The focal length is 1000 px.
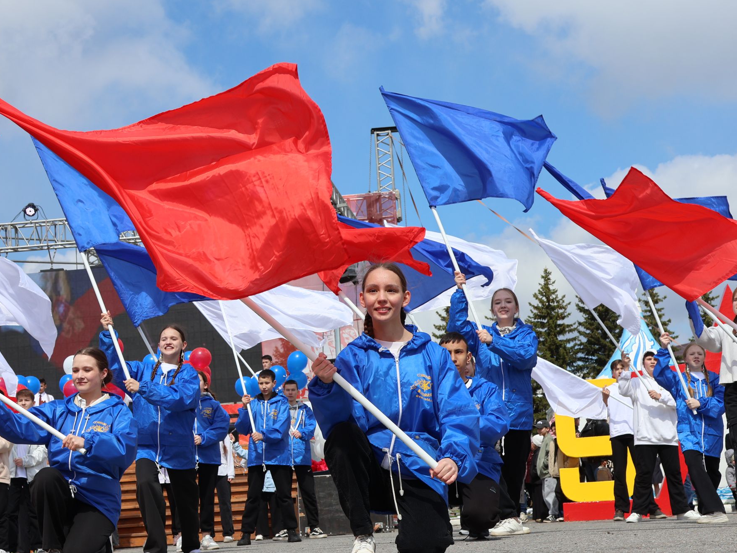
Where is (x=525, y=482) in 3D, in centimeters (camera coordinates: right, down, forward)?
(277, 363, 1767)

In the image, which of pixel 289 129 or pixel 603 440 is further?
pixel 603 440

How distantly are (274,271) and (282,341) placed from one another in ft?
102

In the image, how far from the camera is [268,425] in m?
12.8

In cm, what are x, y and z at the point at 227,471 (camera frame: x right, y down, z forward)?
(-209, 289, 1485)

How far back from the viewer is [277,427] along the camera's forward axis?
12776mm

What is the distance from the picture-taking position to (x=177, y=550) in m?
10.9

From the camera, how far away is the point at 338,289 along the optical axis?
770 cm

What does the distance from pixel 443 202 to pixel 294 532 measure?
4.94 metres

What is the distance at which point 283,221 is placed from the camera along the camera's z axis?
18.9 feet

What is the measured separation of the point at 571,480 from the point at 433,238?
551 cm

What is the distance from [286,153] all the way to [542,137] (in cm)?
458

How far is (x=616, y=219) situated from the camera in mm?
9078

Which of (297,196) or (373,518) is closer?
(297,196)

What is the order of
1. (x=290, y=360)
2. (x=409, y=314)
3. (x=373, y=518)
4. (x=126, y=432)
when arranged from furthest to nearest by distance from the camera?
(x=290, y=360) > (x=373, y=518) > (x=409, y=314) > (x=126, y=432)

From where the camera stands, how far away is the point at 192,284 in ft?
18.0

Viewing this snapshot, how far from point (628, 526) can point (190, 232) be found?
6.42m

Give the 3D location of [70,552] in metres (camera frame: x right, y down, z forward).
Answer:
(-1.93, 1.79, 6.50)

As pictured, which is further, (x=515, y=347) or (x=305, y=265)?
(x=515, y=347)

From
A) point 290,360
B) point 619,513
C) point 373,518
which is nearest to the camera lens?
point 619,513

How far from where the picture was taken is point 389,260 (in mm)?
6364

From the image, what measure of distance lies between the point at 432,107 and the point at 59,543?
550 centimetres

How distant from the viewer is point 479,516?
7673mm
